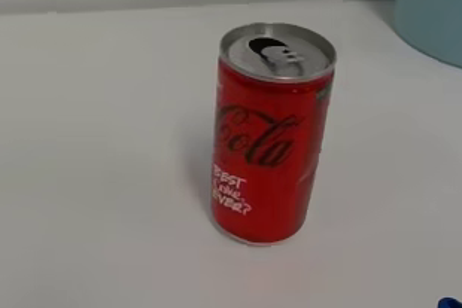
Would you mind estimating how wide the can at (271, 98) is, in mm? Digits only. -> 51
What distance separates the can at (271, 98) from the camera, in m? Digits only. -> 0.249
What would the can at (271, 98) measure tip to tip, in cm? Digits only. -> 10.9
